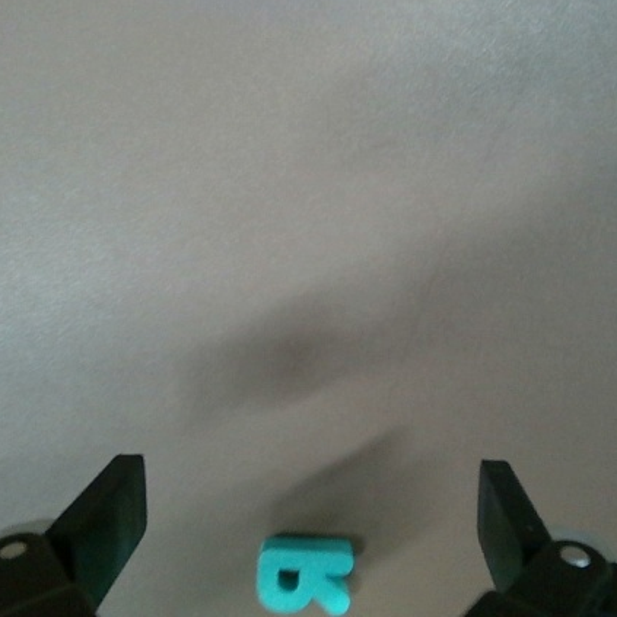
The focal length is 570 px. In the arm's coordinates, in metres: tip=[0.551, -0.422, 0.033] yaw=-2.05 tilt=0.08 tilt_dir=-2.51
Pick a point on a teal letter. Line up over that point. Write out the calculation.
Teal letter: pixel (307, 573)
Spot straight below the gripper: (312, 434)
Error right in the picture ≈ -0.003 m
Error up in the picture ≈ -0.050 m
Picture right, in the arm's axes = (cos(yaw), sin(yaw)) = (cos(-2.05), sin(-2.05)) = (-0.461, -0.887)
Picture up, in the arm's axes = (-sin(yaw), cos(yaw)) = (0.887, -0.461)
Move = error right · picture right + error up · picture up = -0.003 · (-0.461, -0.887) + (-0.050) · (0.887, -0.461) = (-0.043, 0.026) m
Target = tip + move = (0.551, -0.422) + (-0.043, 0.026) = (0.508, -0.396) m
Length of the move = √((-0.043)² + 0.026²) = 0.050 m
Lined up already (within 0.02 m)? 0.050 ≥ 0.02, so no
